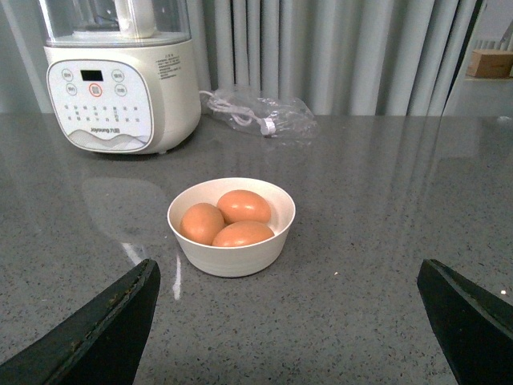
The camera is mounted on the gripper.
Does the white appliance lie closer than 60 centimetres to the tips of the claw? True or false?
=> True
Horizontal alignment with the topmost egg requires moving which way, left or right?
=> Left
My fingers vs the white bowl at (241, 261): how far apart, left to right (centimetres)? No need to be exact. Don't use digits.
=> Two centimetres left
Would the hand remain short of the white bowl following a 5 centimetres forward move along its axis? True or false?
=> True
